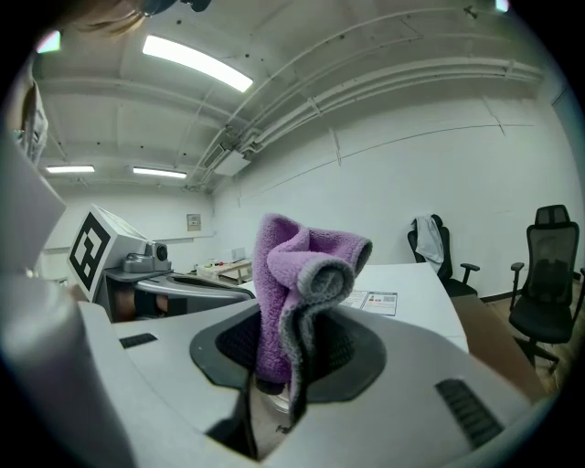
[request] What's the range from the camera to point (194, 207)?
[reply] ~4.05 m
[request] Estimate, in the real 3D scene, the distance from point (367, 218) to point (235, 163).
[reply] ~2.85 m
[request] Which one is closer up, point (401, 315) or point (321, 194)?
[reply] point (401, 315)
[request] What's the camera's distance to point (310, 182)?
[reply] ~2.15 m
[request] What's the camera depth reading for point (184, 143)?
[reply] ~2.33 m
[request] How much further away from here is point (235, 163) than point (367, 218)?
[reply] ~1.11 m
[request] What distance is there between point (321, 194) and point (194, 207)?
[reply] ~4.27 m
